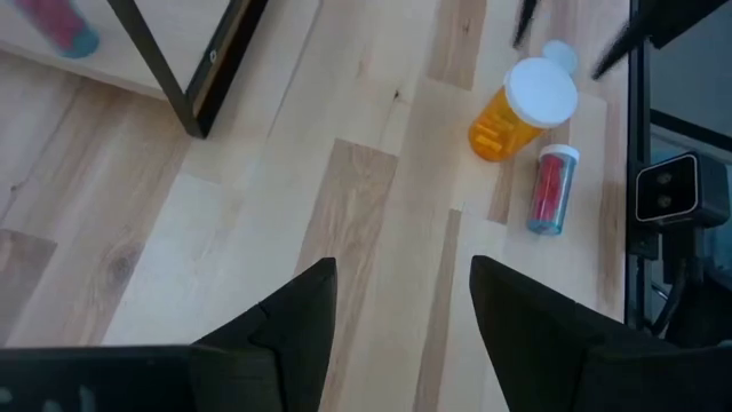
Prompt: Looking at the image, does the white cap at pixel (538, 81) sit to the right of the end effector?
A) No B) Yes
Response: B

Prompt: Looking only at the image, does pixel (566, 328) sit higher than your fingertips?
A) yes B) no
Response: B

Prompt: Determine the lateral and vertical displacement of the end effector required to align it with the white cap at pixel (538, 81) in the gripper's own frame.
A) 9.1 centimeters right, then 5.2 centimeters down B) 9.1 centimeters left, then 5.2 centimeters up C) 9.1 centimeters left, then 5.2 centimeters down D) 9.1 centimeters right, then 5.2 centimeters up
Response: D

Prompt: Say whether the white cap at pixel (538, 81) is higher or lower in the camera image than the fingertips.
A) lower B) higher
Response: B

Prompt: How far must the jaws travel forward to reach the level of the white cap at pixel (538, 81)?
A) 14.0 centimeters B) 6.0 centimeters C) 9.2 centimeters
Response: A

